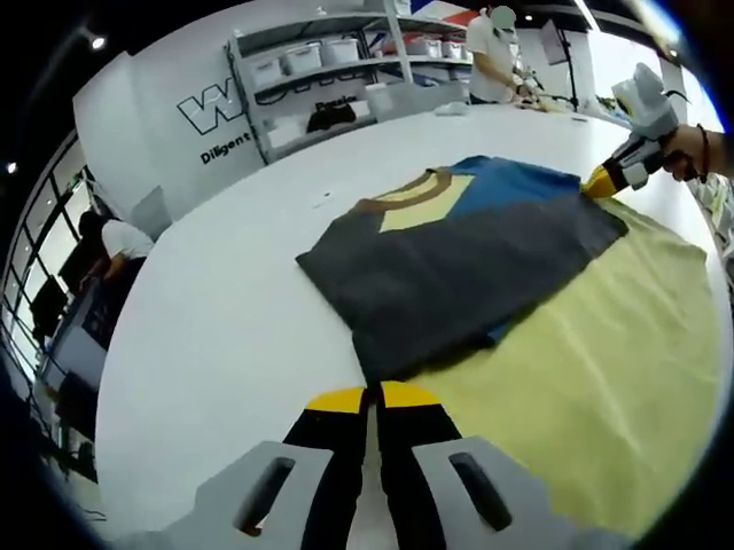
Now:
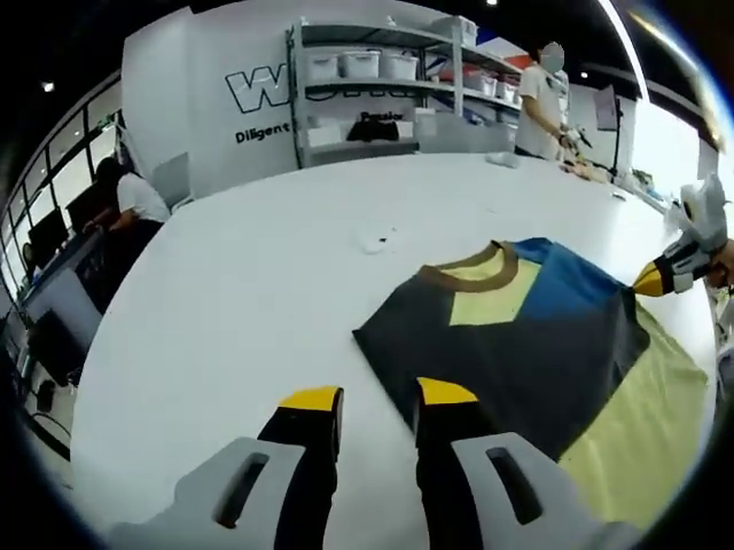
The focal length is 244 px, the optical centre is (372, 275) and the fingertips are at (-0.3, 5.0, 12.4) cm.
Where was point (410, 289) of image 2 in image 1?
[344, 219]
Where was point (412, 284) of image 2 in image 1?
[346, 215]
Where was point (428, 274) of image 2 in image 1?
[362, 205]
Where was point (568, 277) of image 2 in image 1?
[506, 179]
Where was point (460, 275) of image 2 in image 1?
[391, 199]
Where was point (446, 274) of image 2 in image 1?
[378, 201]
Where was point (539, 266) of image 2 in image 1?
[473, 176]
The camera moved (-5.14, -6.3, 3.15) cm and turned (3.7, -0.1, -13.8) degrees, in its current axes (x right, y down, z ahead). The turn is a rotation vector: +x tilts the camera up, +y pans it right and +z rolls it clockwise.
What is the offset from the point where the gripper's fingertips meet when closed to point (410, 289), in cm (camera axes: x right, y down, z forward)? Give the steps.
Match in image 1: (344, 219)
Lens distortion: small
Without the rotation = (344, 219) rotated by (-3.7, 0.1, 13.8) degrees = (357, 230)
Shift in y = 230 - 289 = -59 px
Pixels from centre = 230 - 275 = -45 px
Depth = (focal length * move down - pixels from centre * move ahead) / shift = (244 * (-6.3) - (-45) * 3.15) / (-59) = (-1537.2 - (-141.75)) / (-59) = -1395.45 / (-59) = 23.7 cm
Right of the camera = (x - centre x) * depth / focal length = (410 - 372) * 23.7 / 244 = 3.7 cm
Down from the camera = (y - centre y) * depth / focal length = (289 - 275) * 23.7 / 244 = 1.4 cm
From the fingertips = (right, down, depth) - fingertips = (3.7, 1.4, 23.7) - (-0.3, 5.0, 12.4) = (4.0, -3.6, 11.3) cm
Between the fingers? no
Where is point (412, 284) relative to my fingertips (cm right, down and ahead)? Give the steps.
Match in image 1: (346, 215)
Lens distortion: small
Without the rotation = (346, 215) rotated by (-3.7, 0.1, 13.8) degrees = (360, 227)
Shift in y = 227 - 284 = -57 px
Pixels from centre = 227 - 275 = -48 px
Depth = (focal length * move down - pixels from centre * move ahead) / shift = (244 * (-6.3) - (-48) * 3.15) / (-57) = (-1537.2 - (-151.2)) / (-57) = -1386 / (-57) = 24.3 cm
Right of the camera = (x - centre x) * depth / focal length = (412 - 372) * 24.3 / 244 = 4.0 cm
Down from the camera = (y - centre y) * depth / focal length = (284 - 275) * 24.3 / 244 = 0.9 cm
From the fingertips = (right, down, depth) - fingertips = (4.0, 0.9, 24.3) - (-0.3, 5.0, 12.4) = (4.3, -4.1, 11.9) cm
Between the fingers? no
